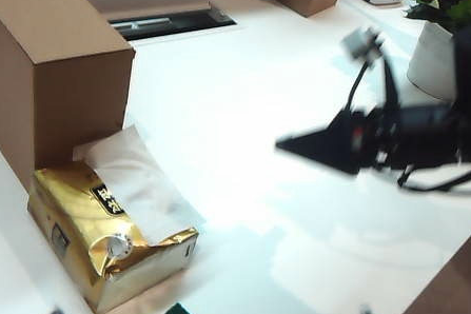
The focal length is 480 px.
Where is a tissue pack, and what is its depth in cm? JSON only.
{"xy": [99, 246], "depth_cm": 40.5}
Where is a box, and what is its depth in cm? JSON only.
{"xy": [41, 67], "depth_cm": 38.4}
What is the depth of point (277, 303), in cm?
48.6
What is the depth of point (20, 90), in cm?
41.5
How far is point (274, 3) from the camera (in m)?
1.085
